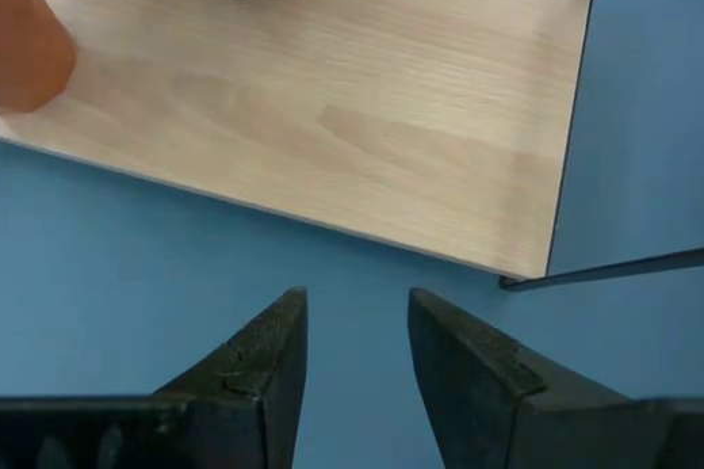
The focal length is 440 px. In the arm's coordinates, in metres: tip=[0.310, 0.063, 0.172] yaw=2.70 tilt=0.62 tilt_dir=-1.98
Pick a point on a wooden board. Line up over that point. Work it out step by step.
Wooden board: at (349, 105)
Spot straight below the gripper: (343, 333)
Error right in the picture: about 0.005 m
Error up in the picture: about 0.133 m
Picture right, in the arm's axes = (cos(yaw), sin(yaw)) = (cos(2.70), sin(2.70)) = (-0.904, 0.427)
Picture up, in the arm's axes = (-sin(yaw), cos(yaw)) = (-0.427, -0.904)
Move = error right * picture right + error up * picture up = 0.005 * (-0.904, 0.427) + 0.133 * (-0.427, -0.904) = (-0.061, -0.118) m
Goal = tip + move = (0.310, 0.063) + (-0.061, -0.118) = (0.249, -0.055) m
Distance to move = sqrt((-0.061)^2 + (-0.118)^2) = 0.133 m
Lined up before the move (within 0.02 m)? 0.133 >= 0.02, so no
